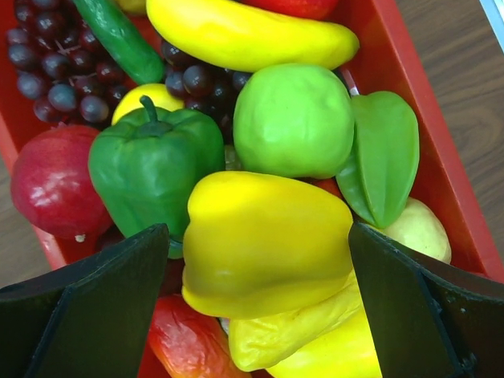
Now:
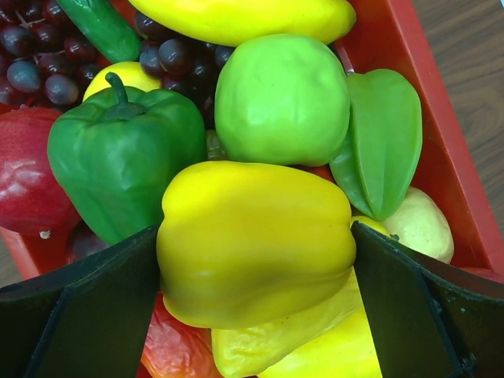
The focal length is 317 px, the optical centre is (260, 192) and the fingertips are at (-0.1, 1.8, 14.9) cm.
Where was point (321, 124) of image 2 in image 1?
[328, 142]
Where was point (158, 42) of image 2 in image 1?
[182, 68]
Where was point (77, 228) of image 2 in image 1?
[107, 232]
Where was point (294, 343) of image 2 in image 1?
[305, 338]
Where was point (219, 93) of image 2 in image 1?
[238, 113]
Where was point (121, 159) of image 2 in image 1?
[155, 169]
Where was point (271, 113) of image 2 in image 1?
[285, 132]
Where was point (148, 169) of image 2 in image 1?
[178, 178]
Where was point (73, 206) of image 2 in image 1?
[107, 212]
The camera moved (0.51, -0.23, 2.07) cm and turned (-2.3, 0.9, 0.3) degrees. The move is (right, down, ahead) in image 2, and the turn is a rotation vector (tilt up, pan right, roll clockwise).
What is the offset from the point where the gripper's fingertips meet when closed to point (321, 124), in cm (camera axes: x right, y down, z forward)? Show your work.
Same point in image 1: (328, 142)
Lens distortion: small
With the camera's turn undone = (328, 142) rotated by (2.3, -0.9, -0.3) degrees = (323, 129)
Disparity in y = 129 - 124 = 5 px, too small to triangulate
Depth ≈ 15.4 cm
Right of the camera = (x - centre x) × depth / focal length = (321 - 260) × 15.4 / 317 = 3.0 cm
Down from the camera = (y - centre y) × depth / focal length = (124 - 192) × 15.4 / 317 = -3.3 cm
Offset = (right, down, depth) - fingertips = (3.0, -3.3, 15.4) - (-0.1, 1.8, 14.9) = (3.1, -5.1, 0.5) cm
Between the fingers? no
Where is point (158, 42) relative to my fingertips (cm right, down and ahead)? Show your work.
Same point in image 1: (182, 68)
Lens distortion: small
With the camera's turn undone = (182, 68) rotated by (2.3, -0.9, -0.3) degrees = (175, 53)
Disparity in x = 175 - 158 = 17 px
Pixels from centre = 175 - 260 = -85 px
Depth = (focal length × move right - pixels from centre × move ahead) / disparity = (317 × 0.51 - (-85) × 2.07) / 17 = (161.67 - (-175.95)) / 17 = 337.62 / 17 = 19.9 cm
Right of the camera = (x - centre x) × depth / focal length = (158 - 260) × 19.9 / 317 = -6.4 cm
Down from the camera = (y - centre y) × depth / focal length = (42 - 192) × 19.9 / 317 = -9.4 cm
Offset = (right, down, depth) - fingertips = (-6.4, -9.4, 19.9) - (-0.1, 1.8, 14.9) = (-6.3, -11.2, 5.0) cm
Between the fingers? no
